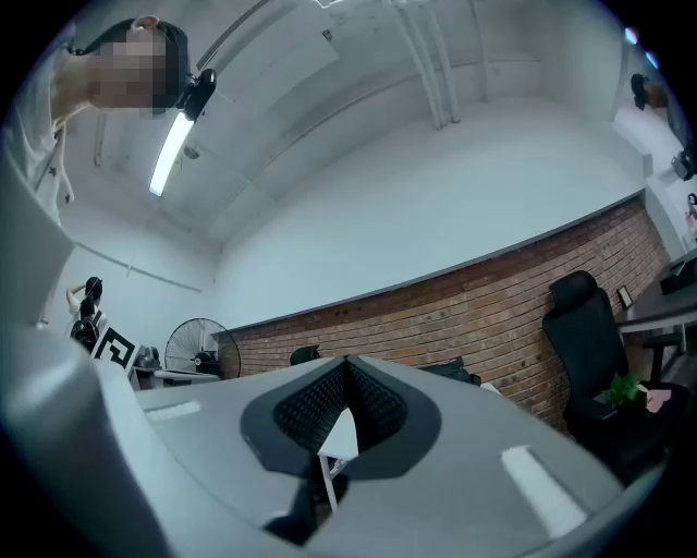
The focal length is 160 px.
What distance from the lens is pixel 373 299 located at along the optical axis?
1.136 meters

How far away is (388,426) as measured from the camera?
6.2cm

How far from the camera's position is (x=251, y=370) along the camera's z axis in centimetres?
154.6

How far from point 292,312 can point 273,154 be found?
178.2 centimetres

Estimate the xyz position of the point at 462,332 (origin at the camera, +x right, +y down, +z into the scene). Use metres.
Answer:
(0.650, 0.323, 0.797)

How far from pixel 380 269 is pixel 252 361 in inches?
67.81

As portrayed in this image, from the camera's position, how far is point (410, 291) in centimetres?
102.6

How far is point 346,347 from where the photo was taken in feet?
3.666

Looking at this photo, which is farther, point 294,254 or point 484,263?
point 294,254

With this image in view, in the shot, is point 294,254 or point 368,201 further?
point 294,254

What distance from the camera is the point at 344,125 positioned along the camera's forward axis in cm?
138.2

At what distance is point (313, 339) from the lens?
1.275m

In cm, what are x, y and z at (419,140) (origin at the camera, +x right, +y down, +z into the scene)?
(67.6, -128.6, 121.1)

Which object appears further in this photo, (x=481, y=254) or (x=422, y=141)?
(x=422, y=141)

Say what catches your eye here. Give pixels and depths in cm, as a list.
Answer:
- bag (451, 373): 58.6 cm

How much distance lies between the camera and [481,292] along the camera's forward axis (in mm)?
803

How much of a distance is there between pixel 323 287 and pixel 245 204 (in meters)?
1.929

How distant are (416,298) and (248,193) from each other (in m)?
2.396
